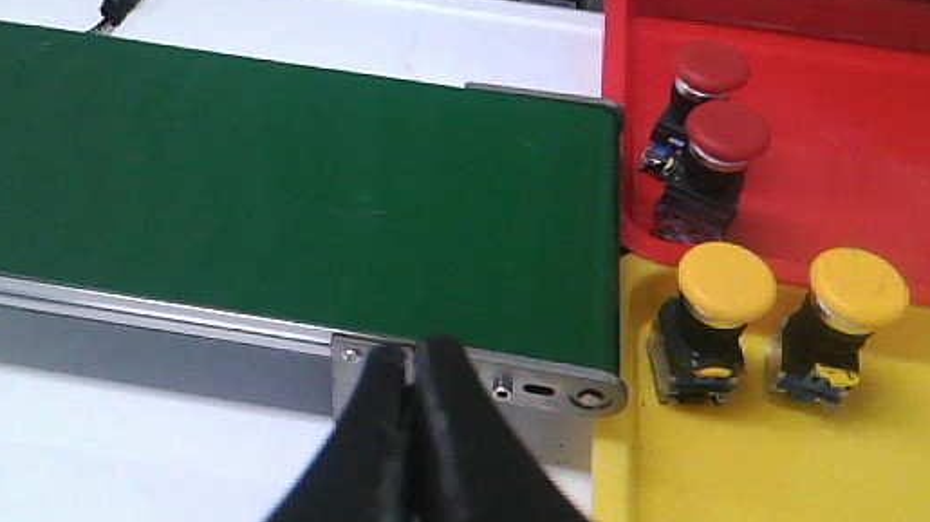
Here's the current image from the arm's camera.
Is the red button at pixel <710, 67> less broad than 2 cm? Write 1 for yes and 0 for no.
0
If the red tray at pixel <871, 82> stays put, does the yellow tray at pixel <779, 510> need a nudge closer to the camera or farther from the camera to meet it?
farther
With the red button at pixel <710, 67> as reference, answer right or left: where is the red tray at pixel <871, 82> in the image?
right
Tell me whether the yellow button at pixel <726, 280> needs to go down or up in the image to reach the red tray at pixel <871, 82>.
up
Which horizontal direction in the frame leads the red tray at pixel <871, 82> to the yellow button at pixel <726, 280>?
left
